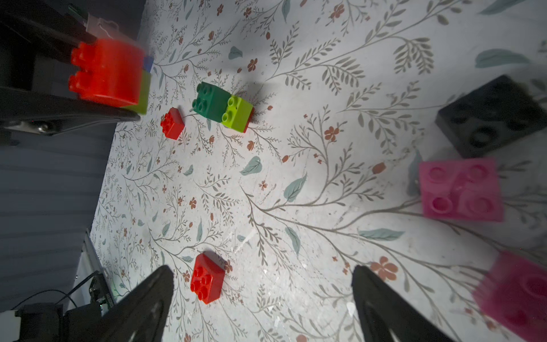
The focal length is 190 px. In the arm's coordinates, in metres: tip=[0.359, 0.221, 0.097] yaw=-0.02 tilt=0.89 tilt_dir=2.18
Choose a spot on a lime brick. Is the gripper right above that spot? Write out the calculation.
Lime brick: at (142, 95)
Spot straight below the gripper: (326, 250)
Error right in the picture ≈ -0.080 m
Error up in the picture ≈ 0.103 m
Picture right, in the arm's axes = (cos(yaw), sin(yaw)) = (cos(-0.02), sin(-0.02)) = (1.000, -0.020)
Picture up, in the arm's axes = (-sin(yaw), cos(yaw)) = (0.020, 1.000)
Move = error right × picture right + error up × picture up = -0.080 × (1.000, -0.020) + 0.103 × (0.020, 1.000) = (-0.078, 0.105) m
Goal = tip + move = (0.359, 0.221) + (-0.078, 0.105) = (0.281, 0.326) m
Distance to move = √((-0.078)² + 0.105²) = 0.131 m
Lined up (within 0.02 m)? 0.131 ≥ 0.02, so no
